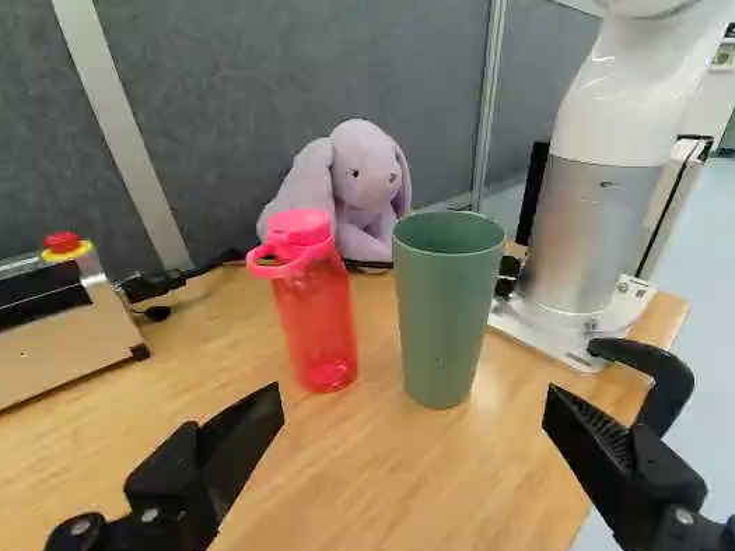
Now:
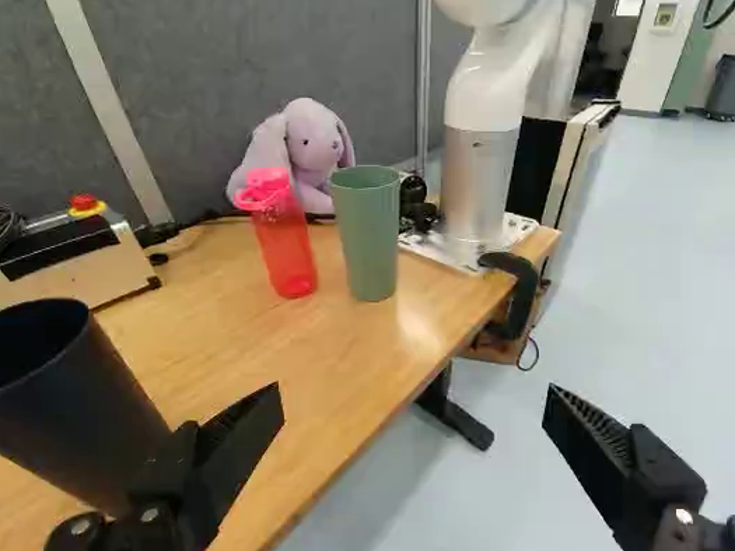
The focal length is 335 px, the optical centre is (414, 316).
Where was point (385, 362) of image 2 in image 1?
[465, 547]
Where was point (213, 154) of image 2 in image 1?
[244, 183]
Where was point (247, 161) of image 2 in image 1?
[282, 194]
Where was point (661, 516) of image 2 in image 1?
on the gripper
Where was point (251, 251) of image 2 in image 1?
[272, 308]
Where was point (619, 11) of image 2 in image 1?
hidden
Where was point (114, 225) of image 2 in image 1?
[86, 280]
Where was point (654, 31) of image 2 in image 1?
[712, 70]
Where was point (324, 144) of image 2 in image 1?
[378, 177]
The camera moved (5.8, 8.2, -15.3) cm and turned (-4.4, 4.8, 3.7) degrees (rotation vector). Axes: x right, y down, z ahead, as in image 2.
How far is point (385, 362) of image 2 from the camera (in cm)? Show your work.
Same point in image 1: (465, 547)
Lens distortion: small
Without the rotation = (465, 547) rotated by (4.4, -4.8, -3.7) degrees = (448, 506)
Shift in y = 506 - 362 = 144 px
Pixels from centre = 506 - 316 = 190 px
Depth = (focal length · move down - pixels from centre · move ahead) / shift = (335 · 8.2 - 190 · (-15.3)) / 144 = (2747 - (-2907)) / 144 = 5654 / 144 = 39.3 cm
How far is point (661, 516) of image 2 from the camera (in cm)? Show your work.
Same point in image 1: it moves with the camera, so can't triangulate
Estimated depth ≈ 10.2 cm
